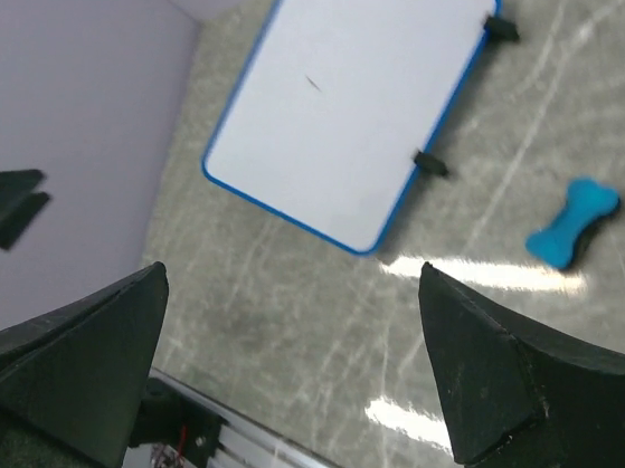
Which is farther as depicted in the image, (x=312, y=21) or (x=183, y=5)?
(x=183, y=5)

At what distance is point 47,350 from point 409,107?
0.417 meters

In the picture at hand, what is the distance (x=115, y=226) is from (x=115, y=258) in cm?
6.3

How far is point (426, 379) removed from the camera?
40.9 centimetres

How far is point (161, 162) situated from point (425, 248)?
649 mm

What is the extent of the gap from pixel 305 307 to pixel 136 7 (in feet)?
2.389

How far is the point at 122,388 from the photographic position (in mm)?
115

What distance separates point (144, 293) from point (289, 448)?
42.8 centimetres

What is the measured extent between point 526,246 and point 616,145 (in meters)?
0.107

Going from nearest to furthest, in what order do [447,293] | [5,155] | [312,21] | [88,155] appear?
[447,293] → [312,21] → [5,155] → [88,155]

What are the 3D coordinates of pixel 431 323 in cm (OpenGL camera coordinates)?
(3.6, -2.7, -13.5)

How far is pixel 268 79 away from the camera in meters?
0.459

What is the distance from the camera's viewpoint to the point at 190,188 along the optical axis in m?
0.792

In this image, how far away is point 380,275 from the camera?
47.0 centimetres

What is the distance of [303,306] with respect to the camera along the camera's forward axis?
1.752ft

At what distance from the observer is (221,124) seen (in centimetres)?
46.9

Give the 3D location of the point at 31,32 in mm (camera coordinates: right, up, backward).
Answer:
(-488, 350, -739)

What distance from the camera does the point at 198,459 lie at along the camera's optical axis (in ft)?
1.900

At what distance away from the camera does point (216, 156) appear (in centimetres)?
47.1

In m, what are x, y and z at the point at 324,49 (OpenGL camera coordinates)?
(0.013, 0.191, -0.450)

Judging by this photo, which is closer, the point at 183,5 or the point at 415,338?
the point at 415,338

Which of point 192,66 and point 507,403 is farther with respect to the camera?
point 192,66

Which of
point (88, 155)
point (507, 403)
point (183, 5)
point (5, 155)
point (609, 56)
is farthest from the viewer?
point (183, 5)
